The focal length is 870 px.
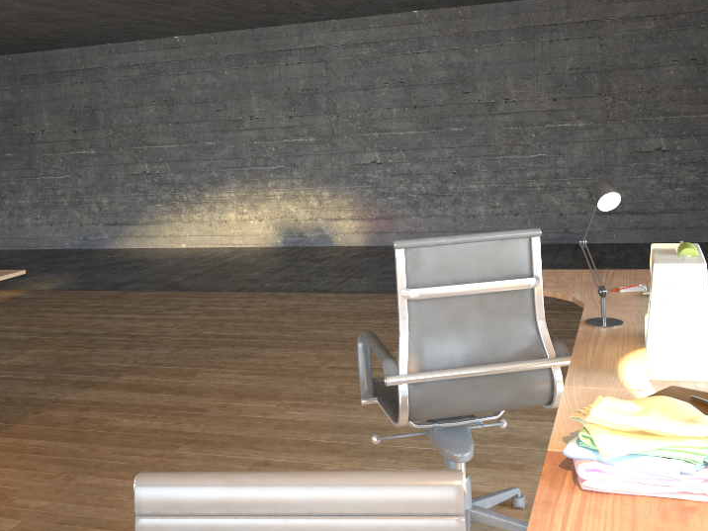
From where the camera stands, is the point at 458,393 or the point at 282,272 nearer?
the point at 458,393

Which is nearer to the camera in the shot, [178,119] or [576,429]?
[576,429]

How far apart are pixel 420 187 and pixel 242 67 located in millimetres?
2559

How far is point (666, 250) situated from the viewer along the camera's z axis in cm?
215

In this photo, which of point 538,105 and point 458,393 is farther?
point 538,105

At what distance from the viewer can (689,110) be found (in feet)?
28.7

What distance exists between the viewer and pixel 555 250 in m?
8.95

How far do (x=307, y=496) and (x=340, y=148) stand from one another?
28.8 feet

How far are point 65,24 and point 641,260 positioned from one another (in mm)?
6009

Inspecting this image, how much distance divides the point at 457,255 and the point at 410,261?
139mm

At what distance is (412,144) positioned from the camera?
9.67m

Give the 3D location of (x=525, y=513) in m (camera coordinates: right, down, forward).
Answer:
(0.58, 0.83, 3.12)

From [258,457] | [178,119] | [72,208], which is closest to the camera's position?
[258,457]

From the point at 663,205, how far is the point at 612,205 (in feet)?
22.8

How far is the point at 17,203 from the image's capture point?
37.5 ft

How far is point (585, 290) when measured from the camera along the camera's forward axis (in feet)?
9.99

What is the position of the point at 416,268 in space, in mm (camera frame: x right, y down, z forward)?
(180, 6, 2549)

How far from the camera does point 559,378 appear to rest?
2630 mm

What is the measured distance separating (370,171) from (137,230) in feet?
10.4

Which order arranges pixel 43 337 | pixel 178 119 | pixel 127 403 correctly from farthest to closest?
pixel 178 119 > pixel 43 337 > pixel 127 403

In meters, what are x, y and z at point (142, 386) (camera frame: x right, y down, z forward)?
(-1.14, 0.65, 4.81)

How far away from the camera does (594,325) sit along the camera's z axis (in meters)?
2.55

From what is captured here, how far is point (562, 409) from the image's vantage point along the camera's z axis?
1.89 metres
